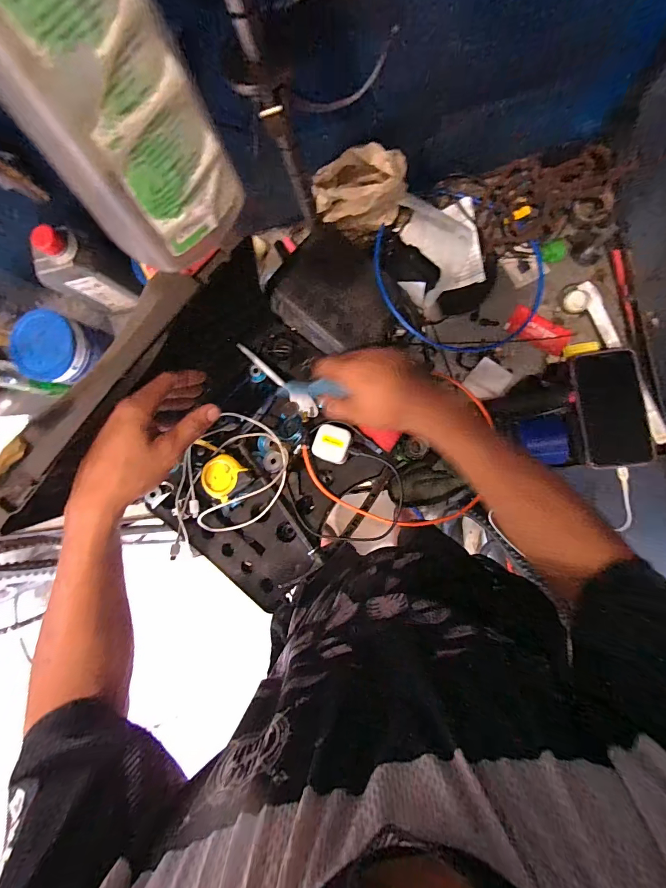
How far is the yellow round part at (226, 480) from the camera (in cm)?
52.0
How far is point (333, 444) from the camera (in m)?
0.500
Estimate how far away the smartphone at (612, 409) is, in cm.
50.6
